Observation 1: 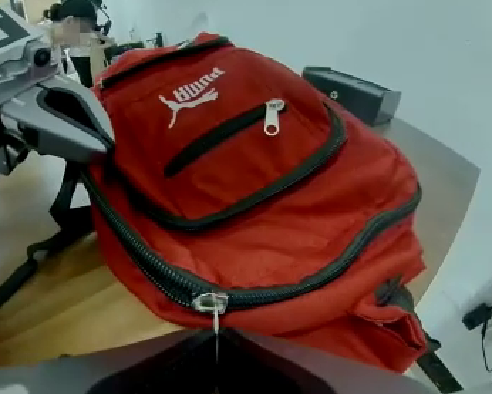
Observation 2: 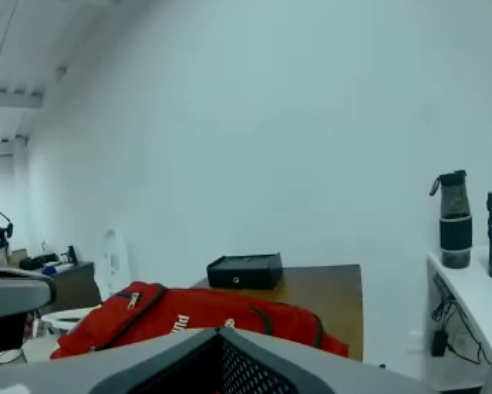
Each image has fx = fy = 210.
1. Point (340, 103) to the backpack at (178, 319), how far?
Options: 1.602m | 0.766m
0.766m
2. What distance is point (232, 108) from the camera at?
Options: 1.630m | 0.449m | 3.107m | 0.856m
0.856m
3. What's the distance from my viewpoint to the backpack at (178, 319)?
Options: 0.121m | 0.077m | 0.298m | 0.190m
0.298m
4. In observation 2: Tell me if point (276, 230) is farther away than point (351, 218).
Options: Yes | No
Yes
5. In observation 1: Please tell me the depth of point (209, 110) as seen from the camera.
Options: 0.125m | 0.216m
0.216m
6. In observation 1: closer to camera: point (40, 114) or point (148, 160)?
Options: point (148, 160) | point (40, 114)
point (40, 114)
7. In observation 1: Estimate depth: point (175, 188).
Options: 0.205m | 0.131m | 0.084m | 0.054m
0.205m
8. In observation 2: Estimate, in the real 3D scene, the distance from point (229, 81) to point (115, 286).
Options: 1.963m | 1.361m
1.361m
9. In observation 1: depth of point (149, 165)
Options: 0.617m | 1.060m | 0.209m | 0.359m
0.209m
